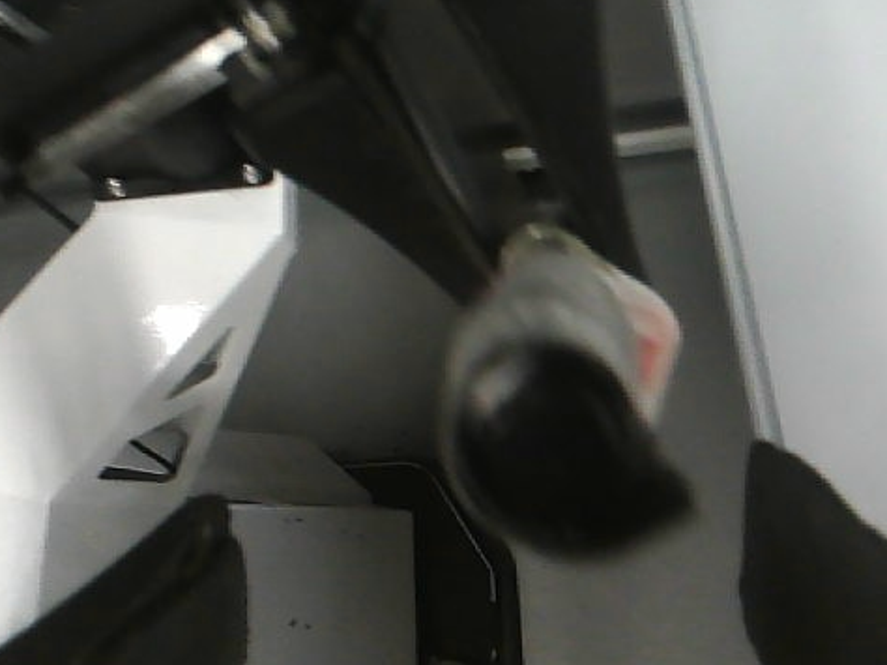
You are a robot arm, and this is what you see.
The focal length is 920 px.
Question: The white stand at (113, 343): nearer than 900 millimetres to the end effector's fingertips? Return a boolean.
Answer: True

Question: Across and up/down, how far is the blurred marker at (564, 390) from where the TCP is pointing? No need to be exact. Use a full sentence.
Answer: In the plane at right angles to the fingers, the tool must move to align with the blurred marker at (564, 390) by 6 millimetres to the right and 29 millimetres up.

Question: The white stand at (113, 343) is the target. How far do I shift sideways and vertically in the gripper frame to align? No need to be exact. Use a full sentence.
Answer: To line the gripper up with the white stand at (113, 343) in its own frame, it should move 204 millimetres to the left and 125 millimetres down.

